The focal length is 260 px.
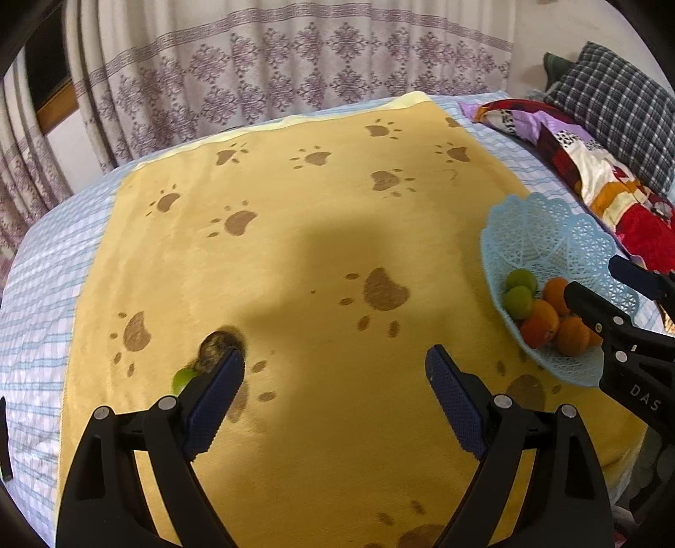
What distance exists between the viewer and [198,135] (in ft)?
2.075

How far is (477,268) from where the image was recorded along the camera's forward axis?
23.4 centimetres

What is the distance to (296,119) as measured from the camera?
0.437 meters

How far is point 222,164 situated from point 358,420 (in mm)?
403

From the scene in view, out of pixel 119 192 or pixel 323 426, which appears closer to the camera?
pixel 323 426

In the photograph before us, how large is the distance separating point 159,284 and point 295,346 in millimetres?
171

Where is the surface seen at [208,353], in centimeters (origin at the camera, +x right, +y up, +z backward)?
(-10.0, -5.9, -18.1)

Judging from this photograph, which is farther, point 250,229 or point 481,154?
point 481,154

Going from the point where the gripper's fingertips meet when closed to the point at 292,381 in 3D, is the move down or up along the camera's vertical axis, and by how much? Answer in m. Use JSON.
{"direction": "down", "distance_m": 0.046}

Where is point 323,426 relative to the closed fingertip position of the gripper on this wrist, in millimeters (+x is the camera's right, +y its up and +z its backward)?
(-8, -73, -36)

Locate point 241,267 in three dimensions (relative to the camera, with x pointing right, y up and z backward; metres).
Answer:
(-0.095, 0.012, -0.251)

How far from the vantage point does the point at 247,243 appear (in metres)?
0.269

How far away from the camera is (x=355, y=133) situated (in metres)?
0.400

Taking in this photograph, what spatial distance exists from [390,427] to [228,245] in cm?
23.9

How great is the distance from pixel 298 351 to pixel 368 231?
14.5 cm

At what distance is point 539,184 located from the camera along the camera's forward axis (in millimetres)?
322

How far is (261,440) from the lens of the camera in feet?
0.525

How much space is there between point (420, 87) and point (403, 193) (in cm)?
76.1

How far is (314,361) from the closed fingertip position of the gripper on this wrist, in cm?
7.6

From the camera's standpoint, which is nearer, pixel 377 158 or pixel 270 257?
pixel 270 257

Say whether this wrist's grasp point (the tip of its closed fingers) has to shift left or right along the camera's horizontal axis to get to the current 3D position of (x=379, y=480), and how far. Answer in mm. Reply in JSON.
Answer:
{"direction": "right", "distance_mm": 31}

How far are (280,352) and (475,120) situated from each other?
617mm

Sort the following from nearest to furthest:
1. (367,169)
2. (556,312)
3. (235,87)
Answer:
(556,312) → (367,169) → (235,87)

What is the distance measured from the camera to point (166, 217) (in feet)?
1.000

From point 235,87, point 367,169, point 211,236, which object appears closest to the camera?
point 211,236

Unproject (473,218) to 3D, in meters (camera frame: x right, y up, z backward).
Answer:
(0.165, 0.071, -0.272)

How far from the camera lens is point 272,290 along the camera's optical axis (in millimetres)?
236
